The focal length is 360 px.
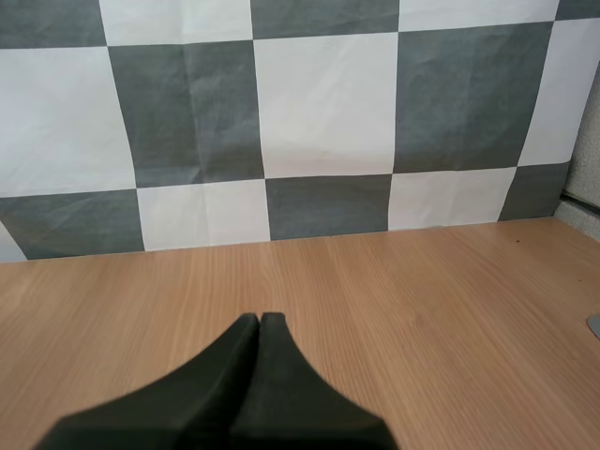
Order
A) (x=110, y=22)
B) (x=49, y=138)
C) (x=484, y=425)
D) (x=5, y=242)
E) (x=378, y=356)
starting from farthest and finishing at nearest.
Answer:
1. (x=5, y=242)
2. (x=49, y=138)
3. (x=110, y=22)
4. (x=378, y=356)
5. (x=484, y=425)

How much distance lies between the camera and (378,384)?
0.276 m

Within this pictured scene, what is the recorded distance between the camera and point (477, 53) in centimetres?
40.0

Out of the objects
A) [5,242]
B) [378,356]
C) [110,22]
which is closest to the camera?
[378,356]

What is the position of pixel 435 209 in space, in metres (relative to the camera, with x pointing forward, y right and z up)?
(0.482, 0.177, 0.026)

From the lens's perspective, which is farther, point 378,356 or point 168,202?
point 168,202

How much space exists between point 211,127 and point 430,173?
27.5 cm

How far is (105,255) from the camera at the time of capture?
17.82 inches

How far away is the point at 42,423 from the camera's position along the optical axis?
0.253m

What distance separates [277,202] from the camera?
46.3 centimetres

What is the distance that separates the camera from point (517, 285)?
38.1 cm

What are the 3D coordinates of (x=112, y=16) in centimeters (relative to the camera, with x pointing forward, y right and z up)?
(37.8, -20.0, 22.3)

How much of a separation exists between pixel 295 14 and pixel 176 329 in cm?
34.5

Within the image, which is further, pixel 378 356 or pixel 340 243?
pixel 340 243

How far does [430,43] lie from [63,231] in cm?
48.3

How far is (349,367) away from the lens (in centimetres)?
29.2

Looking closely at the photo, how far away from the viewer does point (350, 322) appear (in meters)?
0.339

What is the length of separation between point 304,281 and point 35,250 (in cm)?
33.8

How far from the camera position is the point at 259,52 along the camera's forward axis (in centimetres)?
39.9

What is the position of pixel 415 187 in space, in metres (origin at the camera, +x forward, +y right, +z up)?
(0.463, 0.145, 0.053)

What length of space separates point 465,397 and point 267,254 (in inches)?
10.33

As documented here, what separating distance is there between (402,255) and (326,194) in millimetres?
120

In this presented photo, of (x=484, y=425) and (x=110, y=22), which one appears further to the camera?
(x=110, y=22)
